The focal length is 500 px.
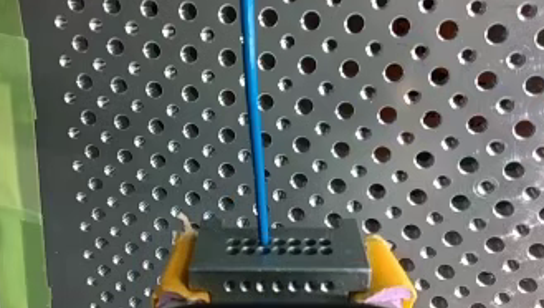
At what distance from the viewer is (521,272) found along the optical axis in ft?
0.818

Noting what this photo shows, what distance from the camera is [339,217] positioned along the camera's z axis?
268 millimetres

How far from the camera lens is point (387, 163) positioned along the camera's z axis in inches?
9.70

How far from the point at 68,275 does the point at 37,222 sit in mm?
40

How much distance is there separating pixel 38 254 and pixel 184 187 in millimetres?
120

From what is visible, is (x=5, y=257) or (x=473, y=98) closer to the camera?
(x=473, y=98)

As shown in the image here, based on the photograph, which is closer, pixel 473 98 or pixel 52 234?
pixel 473 98

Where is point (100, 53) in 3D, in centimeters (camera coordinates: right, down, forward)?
(-9.0, -5.2, 26.3)

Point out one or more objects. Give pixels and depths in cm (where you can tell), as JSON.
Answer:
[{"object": "perforated table", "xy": [481, 148], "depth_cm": 23.4}, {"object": "blue cable", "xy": [253, 108]}, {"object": "grey connector", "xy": [280, 254]}]

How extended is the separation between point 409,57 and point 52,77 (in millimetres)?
188

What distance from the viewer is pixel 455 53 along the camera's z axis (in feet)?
0.731

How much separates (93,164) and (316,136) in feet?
0.433

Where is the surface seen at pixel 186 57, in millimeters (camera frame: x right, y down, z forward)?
(-43, -49, 255)

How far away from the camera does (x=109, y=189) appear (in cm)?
29.1

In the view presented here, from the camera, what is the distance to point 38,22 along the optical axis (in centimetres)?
26.6

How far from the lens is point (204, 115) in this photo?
26.1 cm

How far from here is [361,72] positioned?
0.235m

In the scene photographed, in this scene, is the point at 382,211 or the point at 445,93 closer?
the point at 445,93
